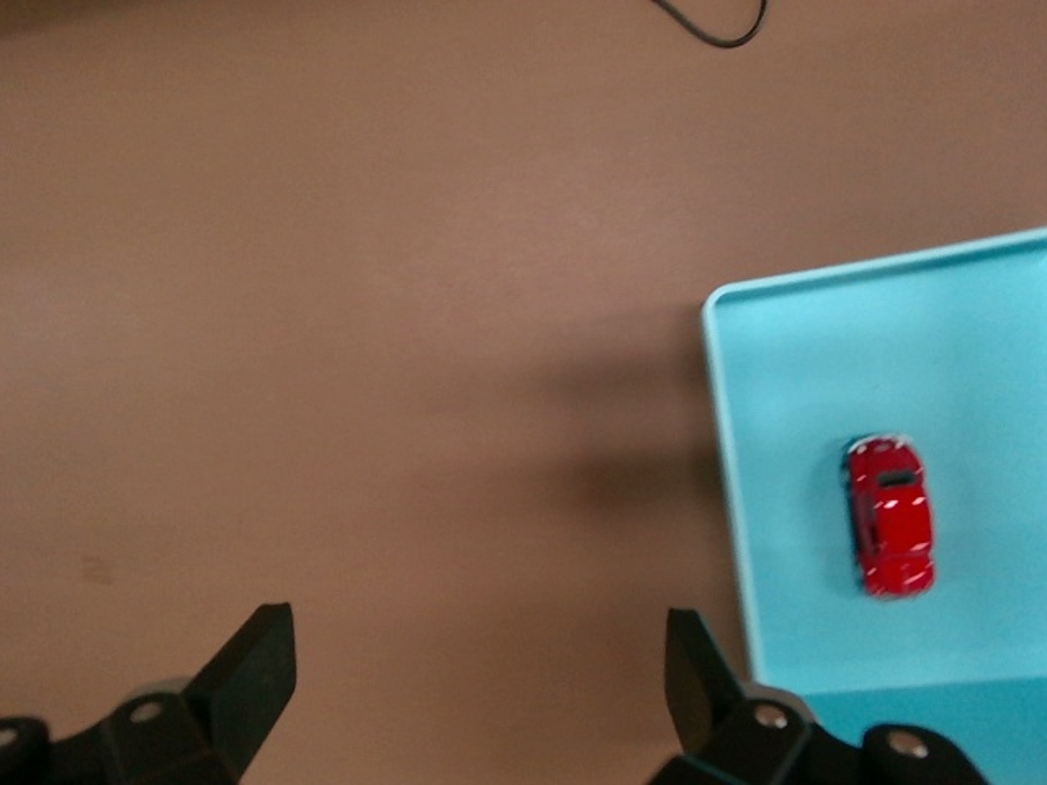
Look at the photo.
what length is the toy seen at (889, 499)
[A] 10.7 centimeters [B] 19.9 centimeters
A
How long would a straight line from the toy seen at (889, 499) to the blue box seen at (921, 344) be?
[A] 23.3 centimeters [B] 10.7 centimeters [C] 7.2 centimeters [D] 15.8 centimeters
B
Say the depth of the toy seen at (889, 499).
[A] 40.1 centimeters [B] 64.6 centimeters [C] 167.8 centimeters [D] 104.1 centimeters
A
